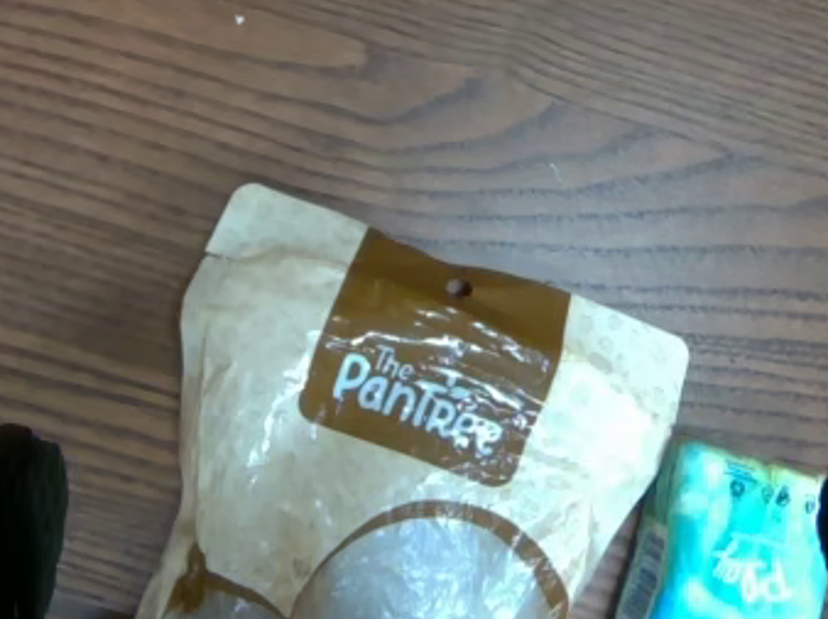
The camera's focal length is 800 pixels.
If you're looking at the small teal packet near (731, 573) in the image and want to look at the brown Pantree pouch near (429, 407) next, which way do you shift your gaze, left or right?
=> Left.
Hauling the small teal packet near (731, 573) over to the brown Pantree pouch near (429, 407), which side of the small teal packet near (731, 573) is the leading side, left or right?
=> Left.
